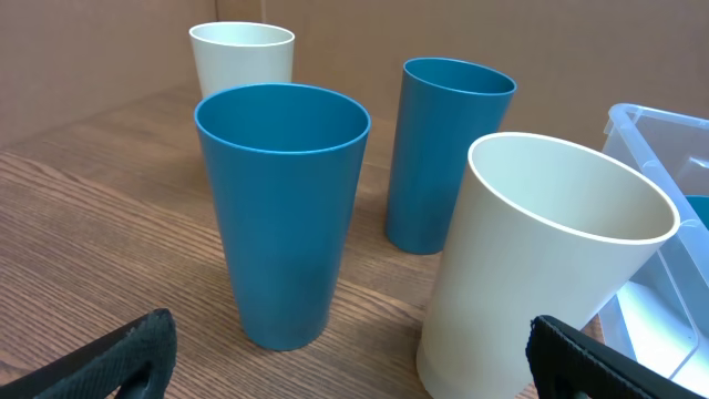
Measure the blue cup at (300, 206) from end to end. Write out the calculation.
Actual span ≈ 16.8 cm
Opposite edges: (274, 83), (326, 321)
Span in pixels = √((326 − 274)² + (321 − 83)²) = 244 px
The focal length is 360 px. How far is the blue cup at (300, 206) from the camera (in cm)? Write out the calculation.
Distance from the camera = focal length × actual span / span in pixels = 360 × 16.8 / 244 = 24.8 cm
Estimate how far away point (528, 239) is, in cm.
14.3
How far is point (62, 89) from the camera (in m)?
0.467
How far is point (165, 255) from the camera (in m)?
0.317
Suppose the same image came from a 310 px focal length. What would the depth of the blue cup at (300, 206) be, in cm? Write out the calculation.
Distance from the camera = focal length × actual span / span in pixels = 310 × 16.8 / 244 = 21.3 cm
